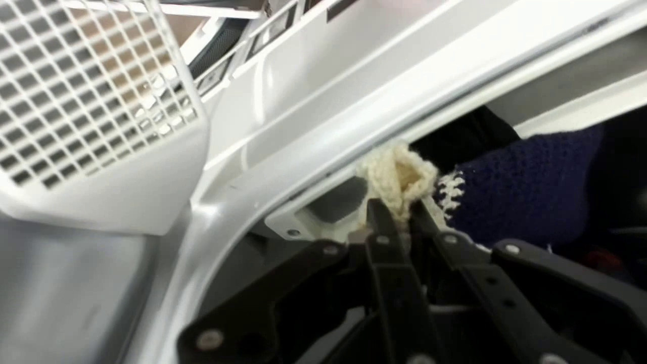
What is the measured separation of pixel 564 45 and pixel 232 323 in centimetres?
28.3

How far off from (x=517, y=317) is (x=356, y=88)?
0.290 m

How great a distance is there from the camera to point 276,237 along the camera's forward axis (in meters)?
0.375

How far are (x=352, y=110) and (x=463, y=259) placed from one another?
222 mm

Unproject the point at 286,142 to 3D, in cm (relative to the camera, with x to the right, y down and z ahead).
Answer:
(-3.8, -3.9, 36.2)

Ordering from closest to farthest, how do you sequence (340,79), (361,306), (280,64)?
1. (361,306)
2. (340,79)
3. (280,64)

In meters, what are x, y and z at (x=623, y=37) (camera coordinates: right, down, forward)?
(0.205, -0.100, 0.256)

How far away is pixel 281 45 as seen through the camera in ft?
2.028

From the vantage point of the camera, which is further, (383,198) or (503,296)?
(383,198)

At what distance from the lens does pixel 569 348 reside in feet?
0.238

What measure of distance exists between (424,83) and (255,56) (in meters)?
0.470

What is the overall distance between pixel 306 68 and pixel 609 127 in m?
0.326

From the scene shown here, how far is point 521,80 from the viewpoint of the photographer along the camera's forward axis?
0.268 meters

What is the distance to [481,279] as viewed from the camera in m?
0.098

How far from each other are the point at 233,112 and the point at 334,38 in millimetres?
182

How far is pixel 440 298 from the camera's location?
126 mm

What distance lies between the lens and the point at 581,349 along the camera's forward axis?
0.073 m

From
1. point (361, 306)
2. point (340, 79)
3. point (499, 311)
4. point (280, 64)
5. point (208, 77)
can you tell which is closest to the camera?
point (499, 311)

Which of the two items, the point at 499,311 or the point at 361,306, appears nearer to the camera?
the point at 499,311

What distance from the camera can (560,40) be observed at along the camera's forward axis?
255 millimetres

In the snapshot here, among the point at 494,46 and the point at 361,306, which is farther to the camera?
the point at 494,46

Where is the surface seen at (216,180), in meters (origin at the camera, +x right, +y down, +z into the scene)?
(-0.123, -0.003, 0.418)

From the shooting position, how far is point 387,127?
0.303 meters
